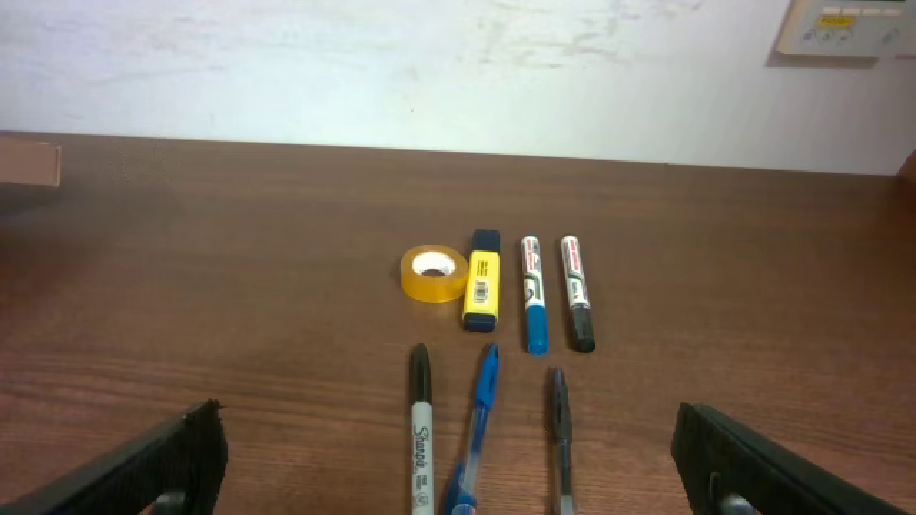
Q1. If image x increased to the left instead, would the x of the thin dark pen at (558, 431) minus the x of the black pen at (418, 431) be negative or positive?
A. negative B. positive
A1. A.

Q2. When pixel columns are numbered from the right, which object has the smaller column index, the thin dark pen at (558, 431) or the black pen at (418, 431)?
A. the thin dark pen B. the black pen
A2. A.

